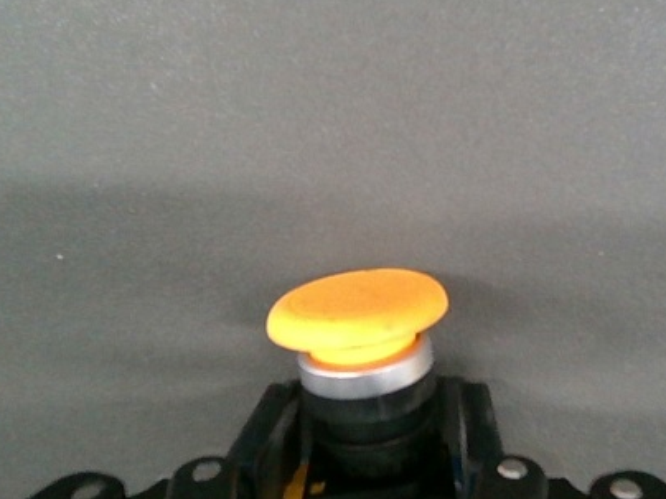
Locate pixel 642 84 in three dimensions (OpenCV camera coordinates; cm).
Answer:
(7.4, -3.9, 14.4)

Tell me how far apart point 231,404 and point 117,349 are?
32 mm

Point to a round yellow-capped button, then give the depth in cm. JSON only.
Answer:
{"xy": [360, 310], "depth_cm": 13.9}

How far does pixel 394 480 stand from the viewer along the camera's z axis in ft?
0.458

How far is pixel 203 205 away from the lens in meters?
0.160

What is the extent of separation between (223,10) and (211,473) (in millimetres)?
101

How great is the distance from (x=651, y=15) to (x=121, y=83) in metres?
0.128

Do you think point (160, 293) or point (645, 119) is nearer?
point (645, 119)

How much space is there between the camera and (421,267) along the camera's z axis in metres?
0.158

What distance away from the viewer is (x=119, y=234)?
0.163 m

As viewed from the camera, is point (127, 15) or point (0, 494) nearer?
point (127, 15)

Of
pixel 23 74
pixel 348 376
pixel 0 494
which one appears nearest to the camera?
pixel 348 376

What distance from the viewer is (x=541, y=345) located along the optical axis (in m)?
0.159

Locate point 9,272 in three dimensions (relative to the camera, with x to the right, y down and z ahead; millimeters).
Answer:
(-80, 5, 168)

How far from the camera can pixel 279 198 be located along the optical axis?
6.21 inches

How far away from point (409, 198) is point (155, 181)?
0.062 metres

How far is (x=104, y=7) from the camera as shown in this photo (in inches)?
6.01

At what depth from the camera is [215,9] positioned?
0.150 meters
